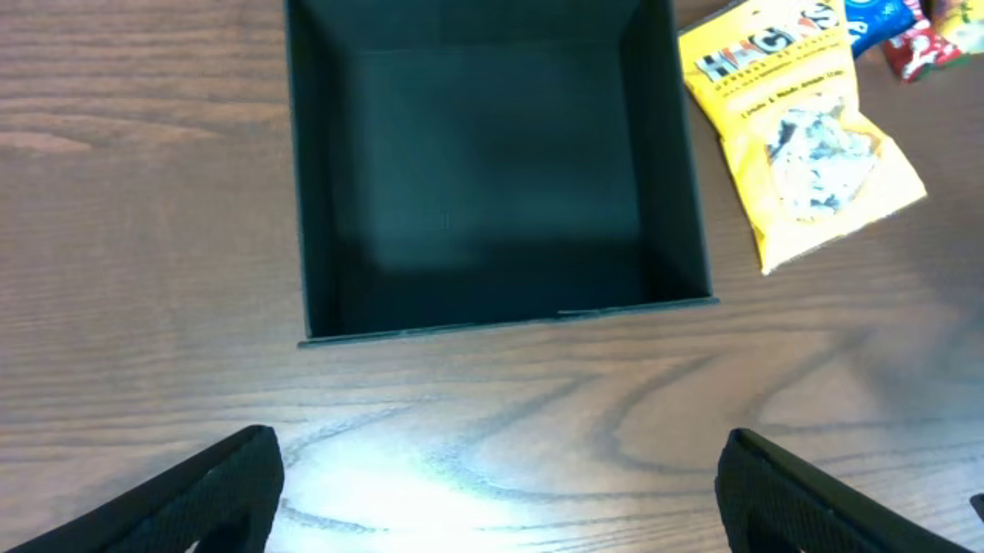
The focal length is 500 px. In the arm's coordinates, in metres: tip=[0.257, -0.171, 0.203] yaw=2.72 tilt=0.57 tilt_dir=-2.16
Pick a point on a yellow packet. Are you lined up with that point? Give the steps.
Yellow packet: at (824, 175)
Spot straight below the gripper: (455, 366)
Offset right in the picture ~ 0.220 m
Offset up in the picture ~ 0.117 m
Picture right, in the arm's axes = (cos(yaw), sin(yaw)) = (cos(2.72), sin(2.72)) = (-0.912, 0.409)
Picture up, in the arm's axes = (-sin(yaw), cos(yaw)) = (-0.409, -0.912)
Move = offset right * picture right + offset up * picture up = 0.220 * (-0.912, 0.409) + 0.117 * (-0.409, -0.912) = (-0.248, -0.017) m
Goal = tip + move = (0.257, -0.171) + (-0.248, -0.017) = (0.009, -0.188) m
Length of the move = sqrt((-0.248)**2 + (-0.017)**2) = 0.249 m
Lined up (within 0.02 m)? 0.249 >= 0.02, so no
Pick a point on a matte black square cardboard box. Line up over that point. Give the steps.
Matte black square cardboard box: at (500, 206)
Spot straight below the gripper: (455, 366)
Offset right in the picture ~ 0.027 m
Offset up in the picture ~ 0.100 m
Picture right, in the arm's axes = (cos(yaw), sin(yaw)) = (cos(2.72), sin(2.72)) = (-0.912, 0.409)
Picture up, in the arm's axes = (-sin(yaw), cos(yaw)) = (-0.409, -0.912)
Move = offset right * picture right + offset up * picture up = 0.027 * (-0.912, 0.409) + 0.100 * (-0.409, -0.912) = (-0.066, -0.080) m
Goal = tip + move = (0.257, -0.171) + (-0.066, -0.080) = (0.191, -0.251) m
Length of the move = sqrt((-0.066)**2 + (-0.080)**2) = 0.104 m
Already lined up (within 0.02 m)? 0.104 >= 0.02, so no
